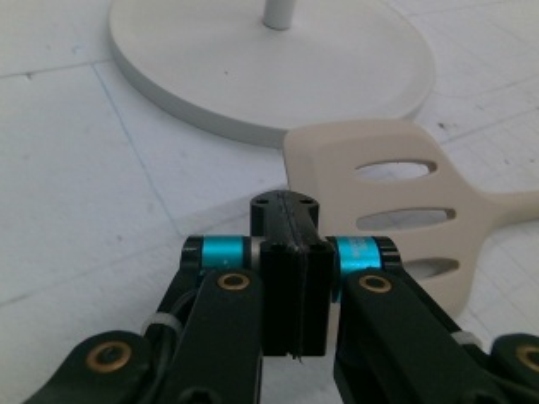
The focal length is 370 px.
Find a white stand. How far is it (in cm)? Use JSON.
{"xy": [250, 81], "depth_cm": 20.3}
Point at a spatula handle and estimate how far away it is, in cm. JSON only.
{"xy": [527, 206], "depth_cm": 18.4}
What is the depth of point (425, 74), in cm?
23.3
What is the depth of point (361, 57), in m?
0.235
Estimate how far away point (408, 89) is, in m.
0.219
